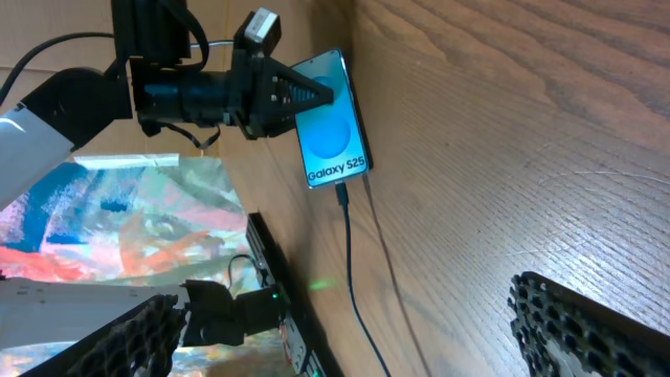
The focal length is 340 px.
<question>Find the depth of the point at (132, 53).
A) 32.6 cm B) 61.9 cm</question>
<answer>A</answer>
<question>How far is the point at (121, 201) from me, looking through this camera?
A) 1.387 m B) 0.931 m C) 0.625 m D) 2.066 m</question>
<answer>B</answer>
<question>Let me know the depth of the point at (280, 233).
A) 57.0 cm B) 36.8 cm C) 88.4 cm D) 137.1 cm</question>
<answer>A</answer>
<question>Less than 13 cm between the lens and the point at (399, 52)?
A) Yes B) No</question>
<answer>B</answer>
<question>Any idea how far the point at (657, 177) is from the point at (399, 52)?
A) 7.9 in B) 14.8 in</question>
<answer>A</answer>
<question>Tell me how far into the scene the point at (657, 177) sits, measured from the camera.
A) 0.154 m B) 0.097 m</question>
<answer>A</answer>
